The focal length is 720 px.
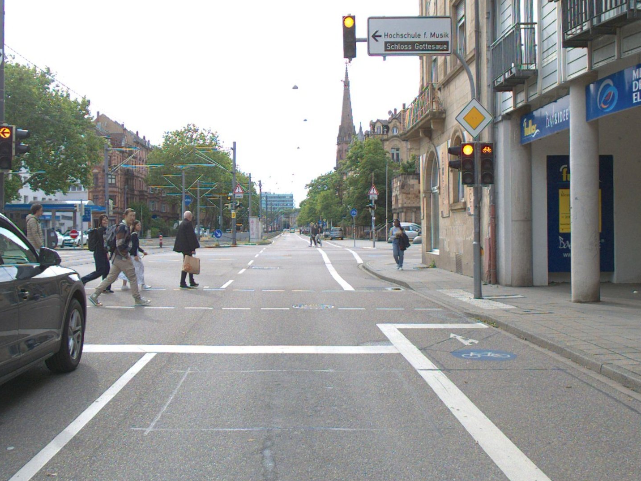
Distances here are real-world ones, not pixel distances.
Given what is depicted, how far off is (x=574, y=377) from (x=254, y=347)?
3.69m

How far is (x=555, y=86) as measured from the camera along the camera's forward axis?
1404cm

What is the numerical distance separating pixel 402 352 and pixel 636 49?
6.33m

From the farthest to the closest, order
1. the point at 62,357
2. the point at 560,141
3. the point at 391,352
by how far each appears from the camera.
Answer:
1. the point at 560,141
2. the point at 391,352
3. the point at 62,357

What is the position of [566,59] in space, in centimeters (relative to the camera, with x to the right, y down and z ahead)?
(457, -321, 1347)

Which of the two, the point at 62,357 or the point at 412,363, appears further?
the point at 412,363

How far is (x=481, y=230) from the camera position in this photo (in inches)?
730

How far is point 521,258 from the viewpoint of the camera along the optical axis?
17.1 metres

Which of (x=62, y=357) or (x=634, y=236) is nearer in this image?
(x=62, y=357)

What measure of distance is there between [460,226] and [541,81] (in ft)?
21.7

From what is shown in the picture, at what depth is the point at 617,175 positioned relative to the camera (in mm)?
17332

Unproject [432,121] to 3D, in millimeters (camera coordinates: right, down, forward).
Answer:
(3537, -3581, 22791)

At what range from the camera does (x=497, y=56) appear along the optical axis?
16173 mm

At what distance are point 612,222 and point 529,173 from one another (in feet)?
7.65

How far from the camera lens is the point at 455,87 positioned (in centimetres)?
2096

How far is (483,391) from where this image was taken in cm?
670

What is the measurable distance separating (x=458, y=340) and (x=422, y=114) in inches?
606

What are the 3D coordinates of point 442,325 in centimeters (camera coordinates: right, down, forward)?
(181, 121, 1079)

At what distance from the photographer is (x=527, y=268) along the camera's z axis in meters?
17.1

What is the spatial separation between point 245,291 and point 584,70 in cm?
845

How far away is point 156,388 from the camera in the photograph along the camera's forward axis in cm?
656

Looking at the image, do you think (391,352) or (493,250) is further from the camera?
(493,250)

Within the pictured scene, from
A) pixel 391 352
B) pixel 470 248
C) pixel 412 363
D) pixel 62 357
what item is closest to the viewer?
pixel 62 357
